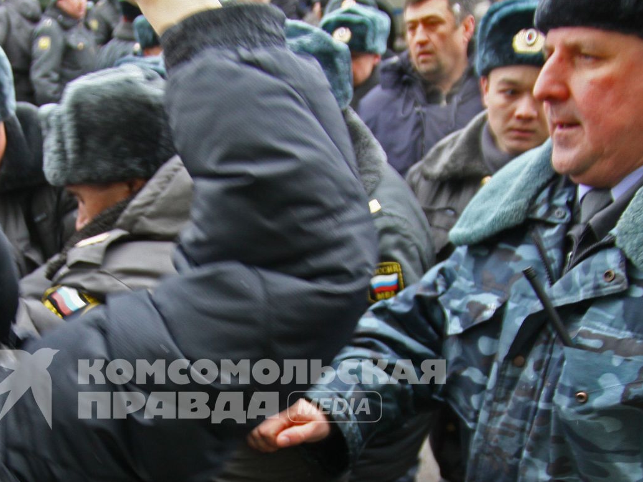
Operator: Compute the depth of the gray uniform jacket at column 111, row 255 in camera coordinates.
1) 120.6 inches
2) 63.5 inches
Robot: 2)
